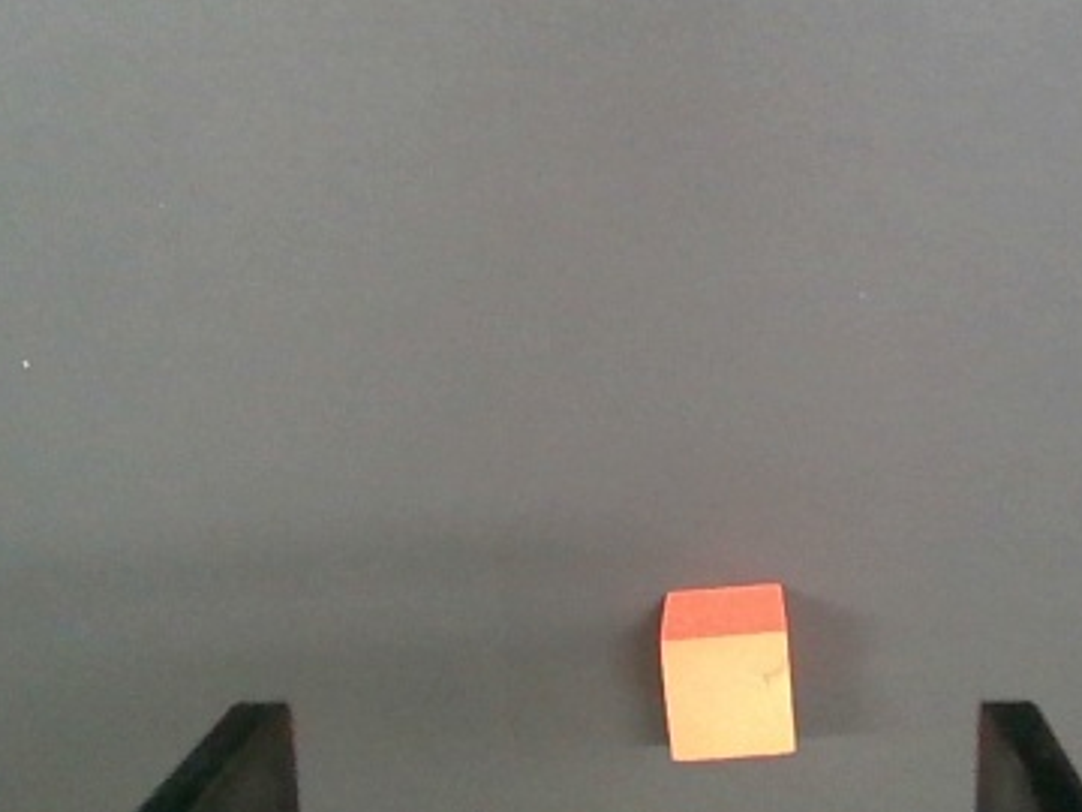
### need width of the orange block located at (725,636)
Just about 5.9 cm.

### Need depth of the orange block located at (725,636) from the camera.
About 55.5 cm from the camera.

